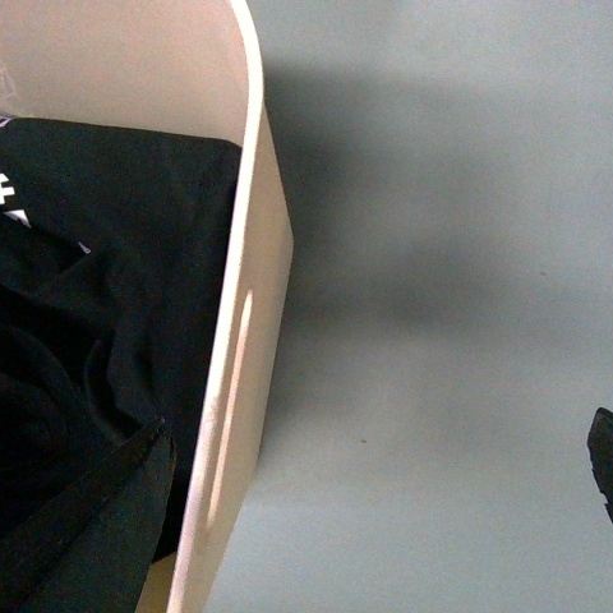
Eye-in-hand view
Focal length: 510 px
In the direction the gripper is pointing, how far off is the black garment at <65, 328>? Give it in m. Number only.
0.169

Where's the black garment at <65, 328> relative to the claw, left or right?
left

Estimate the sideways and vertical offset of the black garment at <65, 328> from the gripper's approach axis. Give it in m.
0.157 left; 0.083 down

